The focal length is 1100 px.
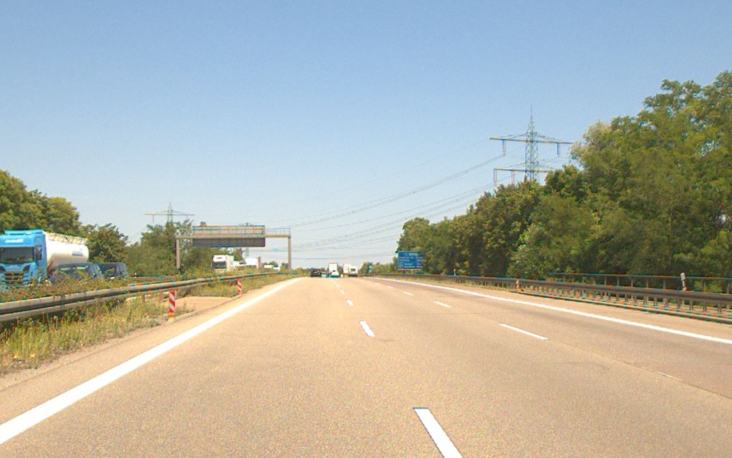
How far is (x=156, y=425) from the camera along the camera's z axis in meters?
10.3

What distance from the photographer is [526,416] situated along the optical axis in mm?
11157

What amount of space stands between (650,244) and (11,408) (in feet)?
164

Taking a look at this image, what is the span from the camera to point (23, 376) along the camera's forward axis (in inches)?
588

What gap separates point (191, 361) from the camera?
55.3 feet

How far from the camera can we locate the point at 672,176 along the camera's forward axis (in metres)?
54.5

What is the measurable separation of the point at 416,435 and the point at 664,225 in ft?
168

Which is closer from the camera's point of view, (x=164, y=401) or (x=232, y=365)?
(x=164, y=401)

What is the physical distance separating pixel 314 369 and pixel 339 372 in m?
0.58

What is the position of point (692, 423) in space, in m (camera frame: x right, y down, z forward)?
(3.23, 1.82, 10.73)

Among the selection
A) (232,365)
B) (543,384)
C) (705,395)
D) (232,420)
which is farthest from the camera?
(232,365)

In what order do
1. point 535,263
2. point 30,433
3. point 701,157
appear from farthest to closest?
point 535,263
point 701,157
point 30,433

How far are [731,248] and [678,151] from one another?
28.1 feet

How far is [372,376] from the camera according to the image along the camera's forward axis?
1474cm

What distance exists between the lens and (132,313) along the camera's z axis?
86.6 feet

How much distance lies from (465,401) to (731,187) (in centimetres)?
4786

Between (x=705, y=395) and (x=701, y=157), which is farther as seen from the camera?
(x=701, y=157)

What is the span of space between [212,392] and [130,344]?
301 inches

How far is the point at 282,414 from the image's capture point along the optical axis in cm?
1114

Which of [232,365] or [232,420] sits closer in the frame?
[232,420]

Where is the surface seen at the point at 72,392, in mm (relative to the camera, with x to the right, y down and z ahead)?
(-3435, 1820, 12848)

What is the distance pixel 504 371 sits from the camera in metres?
15.8

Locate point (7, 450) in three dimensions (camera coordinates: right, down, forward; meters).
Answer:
(-2.95, 1.73, 9.03)
